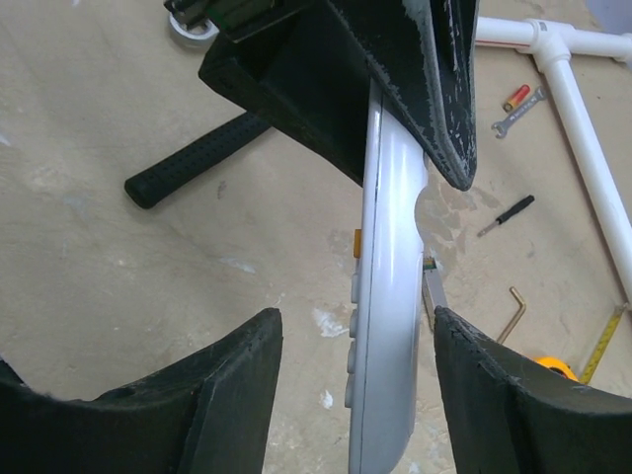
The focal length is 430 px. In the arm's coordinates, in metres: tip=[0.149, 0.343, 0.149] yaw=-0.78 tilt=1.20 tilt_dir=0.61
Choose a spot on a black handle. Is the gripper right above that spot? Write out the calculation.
Black handle: pixel (159, 180)
Spot straight below the gripper: (358, 318)
Offset right in the picture ≈ -0.074 m
Offset up in the picture ≈ 0.091 m
Picture right, in the arm's axes = (cos(yaw), sin(yaw)) = (cos(-0.78), sin(-0.78)) = (0.711, -0.703)
Picture up, in the arm's axes = (-sin(yaw), cos(yaw)) = (0.703, 0.711)
Move = offset right · picture right + offset up · picture up = -0.074 · (0.711, -0.703) + 0.091 · (0.703, 0.711) = (0.011, 0.117) m
Target = tip + move = (0.149, 0.343) + (0.011, 0.117) = (0.160, 0.460) m
Length of the move = √(0.011² + 0.117²) = 0.118 m
Lined up (within 0.02 m)? 0.118 ≥ 0.02, so no
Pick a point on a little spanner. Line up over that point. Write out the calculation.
Little spanner: pixel (502, 125)
Spot straight below the gripper: (358, 318)
Offset right in the picture ≈ 0.208 m
Offset up in the picture ≈ 0.221 m
Picture right, in the arm's axes = (cos(yaw), sin(yaw)) = (cos(-0.78), sin(-0.78)) = (0.711, -0.703)
Picture up, in the arm's axes = (-sin(yaw), cos(yaw)) = (0.703, 0.711)
Move = offset right · picture right + offset up · picture up = 0.208 · (0.711, -0.703) + 0.221 · (0.703, 0.711) = (0.303, 0.011) m
Target = tip + move = (0.149, 0.343) + (0.303, 0.011) = (0.452, 0.354) m
Length of the move = √(0.303² + 0.011²) = 0.303 m
Lined up already (within 0.02 m)? 0.303 ≥ 0.02, so no
